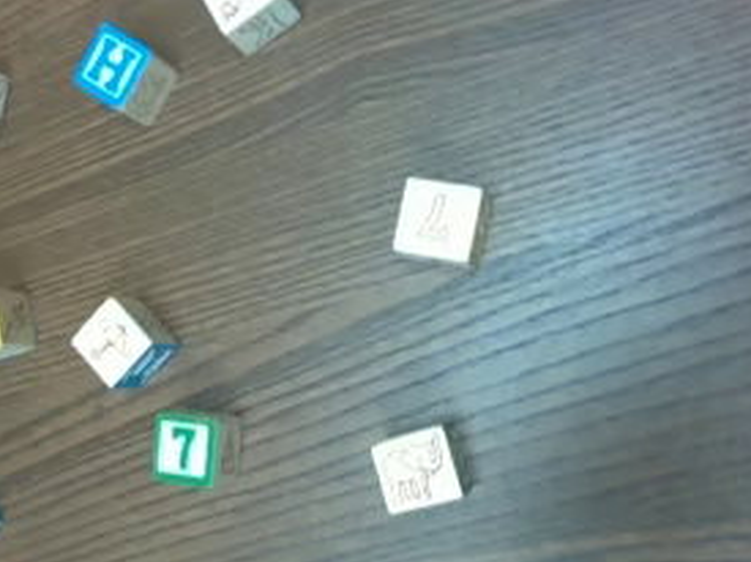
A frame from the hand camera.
Judging by the image, how wide do you think the blue-topped cube at column 126, row 75 is? In centimetres, please. Roughly is fine. -> Roughly 4 cm.
